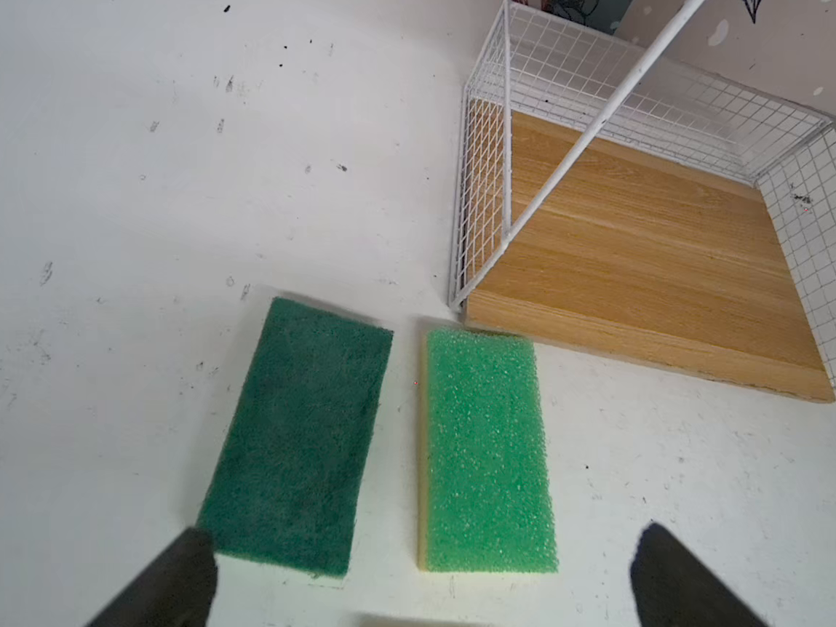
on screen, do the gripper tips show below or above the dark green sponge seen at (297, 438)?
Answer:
below
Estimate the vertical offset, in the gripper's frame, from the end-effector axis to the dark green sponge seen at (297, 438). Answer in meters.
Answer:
0.087 metres down
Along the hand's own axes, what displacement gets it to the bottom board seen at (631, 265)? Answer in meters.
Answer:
0.160 metres right, 0.074 metres down and 0.262 metres forward
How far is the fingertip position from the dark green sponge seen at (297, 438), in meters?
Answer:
roughly 0.155 metres
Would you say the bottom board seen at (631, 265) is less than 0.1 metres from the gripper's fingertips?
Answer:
no
